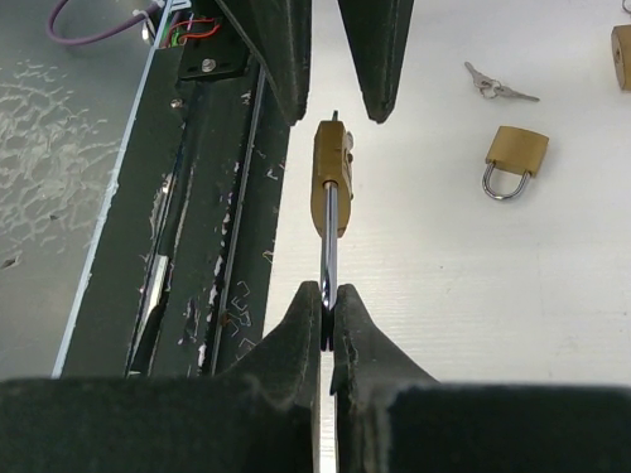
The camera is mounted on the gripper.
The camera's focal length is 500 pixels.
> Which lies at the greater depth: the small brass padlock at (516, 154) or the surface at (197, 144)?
surface at (197, 144)
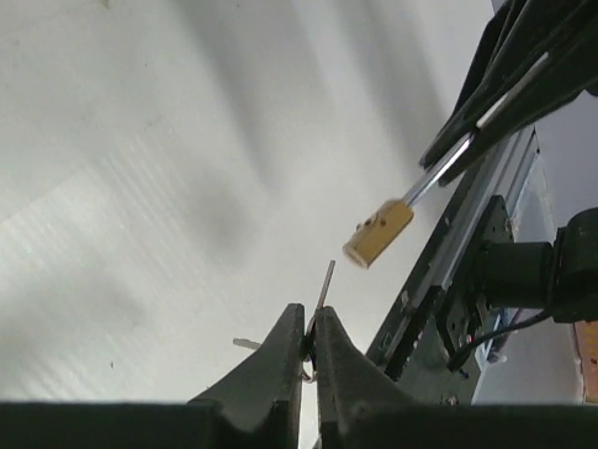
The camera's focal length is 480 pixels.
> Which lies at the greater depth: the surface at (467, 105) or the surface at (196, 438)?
surface at (467, 105)
